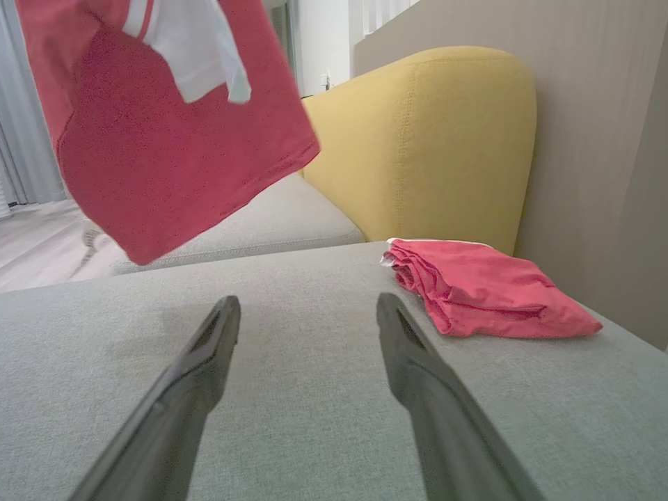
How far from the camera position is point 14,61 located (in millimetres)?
2878

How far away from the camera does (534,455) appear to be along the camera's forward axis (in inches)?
8.40

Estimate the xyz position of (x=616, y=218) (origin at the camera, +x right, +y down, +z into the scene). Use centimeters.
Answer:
(47.2, -5.2, 60.9)

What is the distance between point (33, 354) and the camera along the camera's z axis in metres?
0.287

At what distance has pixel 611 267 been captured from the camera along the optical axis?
2.082 ft

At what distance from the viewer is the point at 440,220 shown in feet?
2.389

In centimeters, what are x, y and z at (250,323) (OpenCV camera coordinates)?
(-8.3, 7.3, 33.3)

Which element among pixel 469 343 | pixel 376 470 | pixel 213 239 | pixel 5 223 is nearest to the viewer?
pixel 376 470

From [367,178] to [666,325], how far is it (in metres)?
0.704

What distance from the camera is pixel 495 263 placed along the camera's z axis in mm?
391

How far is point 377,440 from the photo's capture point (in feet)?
0.723

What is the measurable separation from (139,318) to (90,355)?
6.4 centimetres

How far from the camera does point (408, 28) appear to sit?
1.233m

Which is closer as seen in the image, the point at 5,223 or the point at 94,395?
the point at 94,395

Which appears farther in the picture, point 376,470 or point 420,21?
point 420,21

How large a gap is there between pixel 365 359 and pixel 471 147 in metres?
0.546

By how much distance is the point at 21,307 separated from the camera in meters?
0.379

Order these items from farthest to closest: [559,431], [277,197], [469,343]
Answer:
[277,197] > [469,343] > [559,431]

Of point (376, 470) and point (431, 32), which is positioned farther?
point (431, 32)

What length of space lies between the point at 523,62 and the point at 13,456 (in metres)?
0.910

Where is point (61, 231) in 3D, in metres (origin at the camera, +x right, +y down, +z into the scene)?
(-1.835, -0.136, 2.155)

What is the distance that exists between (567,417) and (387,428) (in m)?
0.128

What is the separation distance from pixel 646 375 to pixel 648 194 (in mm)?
447
